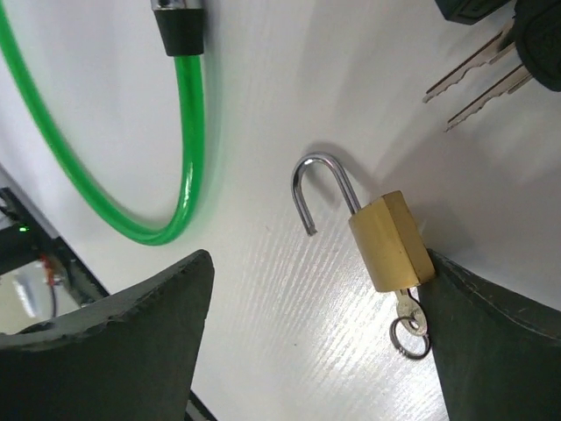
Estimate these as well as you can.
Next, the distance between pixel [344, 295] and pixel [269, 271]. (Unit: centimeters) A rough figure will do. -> I'd say 5 cm.
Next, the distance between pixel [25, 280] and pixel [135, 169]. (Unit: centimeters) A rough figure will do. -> I'd say 84 cm.
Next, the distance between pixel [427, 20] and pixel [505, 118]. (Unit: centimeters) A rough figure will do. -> I'd say 4 cm.
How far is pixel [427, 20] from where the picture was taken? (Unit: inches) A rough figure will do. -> 4 in from the camera.
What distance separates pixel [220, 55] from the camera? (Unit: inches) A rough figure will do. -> About 7 in from the camera.
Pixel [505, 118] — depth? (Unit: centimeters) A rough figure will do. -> About 11 cm.
